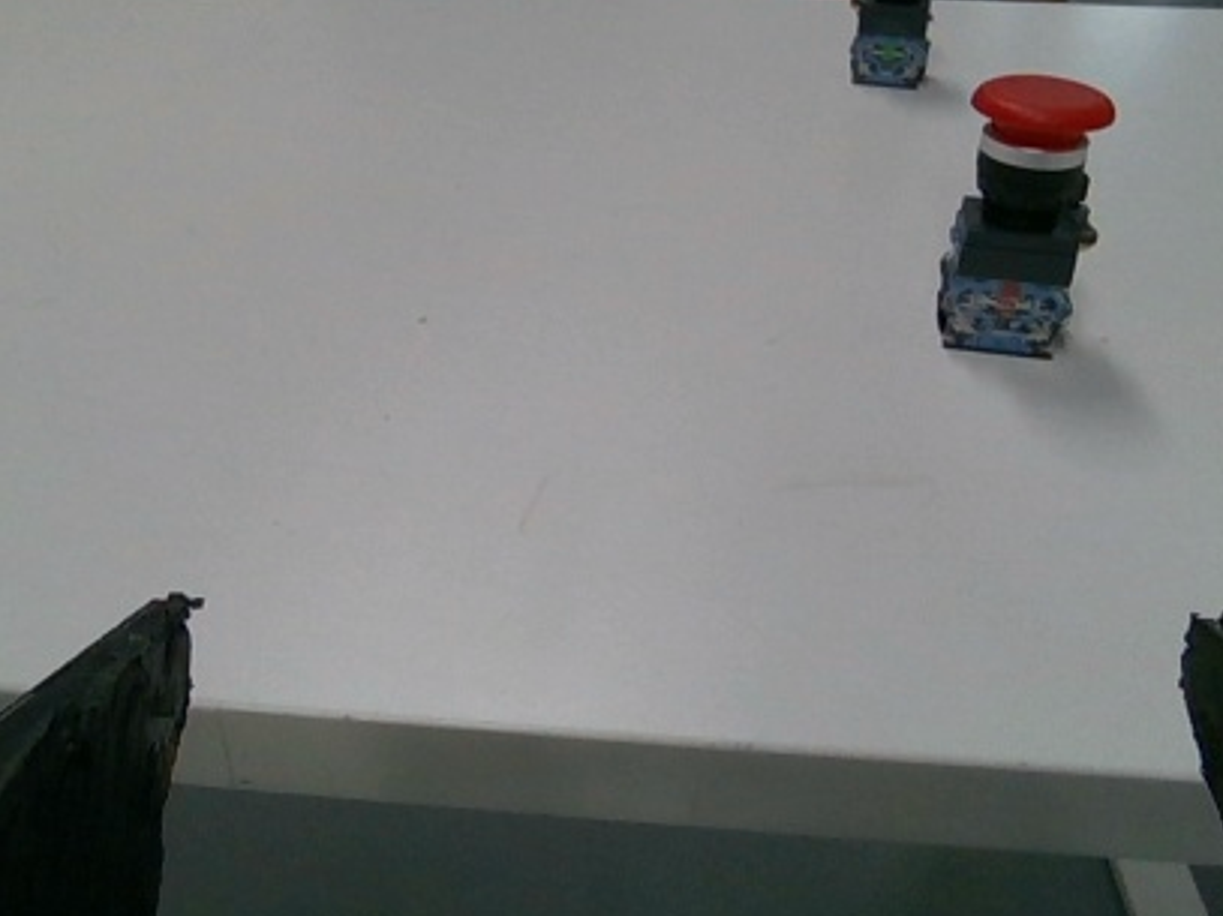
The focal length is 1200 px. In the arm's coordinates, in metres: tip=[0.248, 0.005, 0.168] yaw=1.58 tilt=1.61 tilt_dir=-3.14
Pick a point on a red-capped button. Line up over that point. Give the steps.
Red-capped button: at (1023, 217)
Where the gripper would land: below the picture
Error right in the picture ≈ 0.116 m
Error up in the picture ≈ 0.235 m
Picture right, in the arm's axes = (cos(yaw), sin(yaw)) = (cos(1.58), sin(1.58)) = (-0.009, 1.000)
Picture up, in the arm's axes = (-sin(yaw), cos(yaw)) = (-1.000, -0.009)
Move = error right × picture right + error up × picture up = 0.116 × (-0.009, 1.000) + 0.235 × (-1.000, -0.009) = (-0.236, 0.114) m
Target = tip + move = (0.248, 0.005) + (-0.236, 0.114) = (0.012, 0.119) m
Distance to move = √((-0.236)² + 0.114²) = 0.262 m
Lined up to begin with (within 0.02 m)? 0.262 ≥ 0.02, so no
